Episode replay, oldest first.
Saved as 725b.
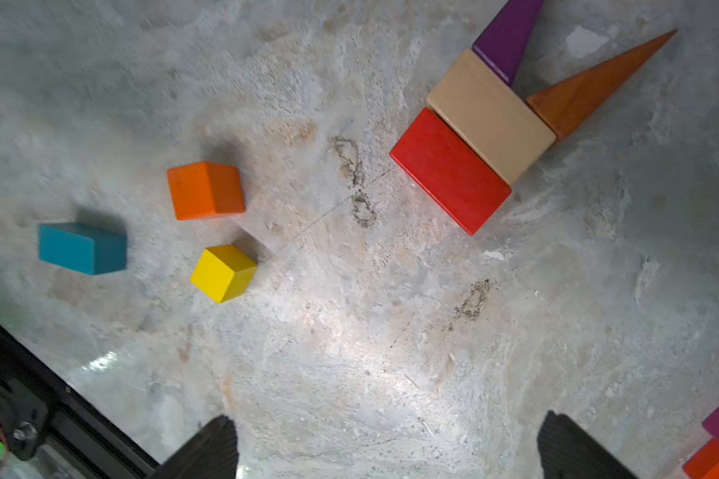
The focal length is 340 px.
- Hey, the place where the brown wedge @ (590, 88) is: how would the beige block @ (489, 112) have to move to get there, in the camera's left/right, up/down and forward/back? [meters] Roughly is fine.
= right 0.04, then up 0.01, then back 0.01
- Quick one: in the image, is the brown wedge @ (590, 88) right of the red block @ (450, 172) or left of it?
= right
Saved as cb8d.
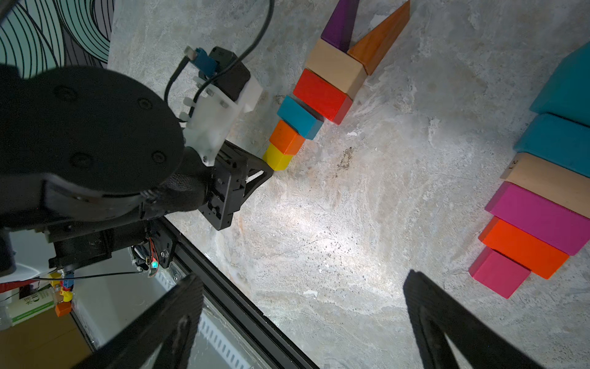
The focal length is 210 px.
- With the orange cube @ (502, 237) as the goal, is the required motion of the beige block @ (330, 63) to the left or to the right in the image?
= right
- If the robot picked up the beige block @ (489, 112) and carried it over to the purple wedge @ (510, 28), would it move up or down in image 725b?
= up
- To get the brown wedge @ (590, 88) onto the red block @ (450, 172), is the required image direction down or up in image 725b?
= down
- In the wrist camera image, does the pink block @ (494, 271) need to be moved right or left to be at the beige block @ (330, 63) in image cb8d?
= left
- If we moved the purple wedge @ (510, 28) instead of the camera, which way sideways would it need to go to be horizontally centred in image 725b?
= left
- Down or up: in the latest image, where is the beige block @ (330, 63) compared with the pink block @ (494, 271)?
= up
